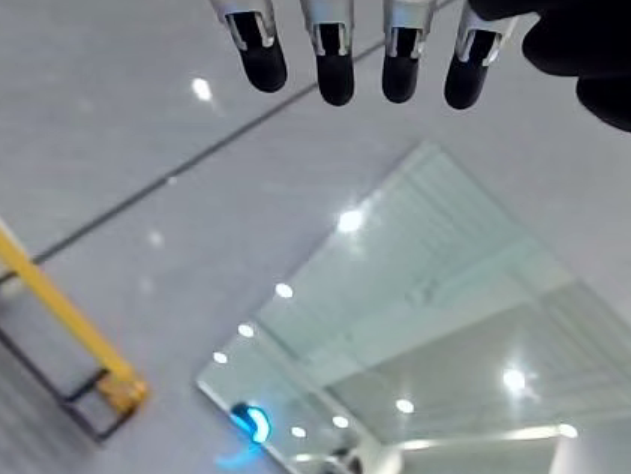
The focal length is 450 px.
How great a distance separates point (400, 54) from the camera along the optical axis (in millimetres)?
168

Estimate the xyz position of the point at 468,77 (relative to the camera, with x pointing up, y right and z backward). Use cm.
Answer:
(5.8, 5.6, -15.4)

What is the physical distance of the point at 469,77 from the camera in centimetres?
15.3

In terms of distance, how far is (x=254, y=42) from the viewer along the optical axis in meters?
0.152

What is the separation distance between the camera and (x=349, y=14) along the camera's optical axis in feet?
0.486

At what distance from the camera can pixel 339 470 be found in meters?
0.524

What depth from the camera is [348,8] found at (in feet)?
0.444

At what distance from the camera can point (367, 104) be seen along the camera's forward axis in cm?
80.5

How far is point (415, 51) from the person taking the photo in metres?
0.166

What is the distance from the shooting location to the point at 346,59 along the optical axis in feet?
0.577

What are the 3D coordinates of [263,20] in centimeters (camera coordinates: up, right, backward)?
(7.0, -1.7, -14.4)
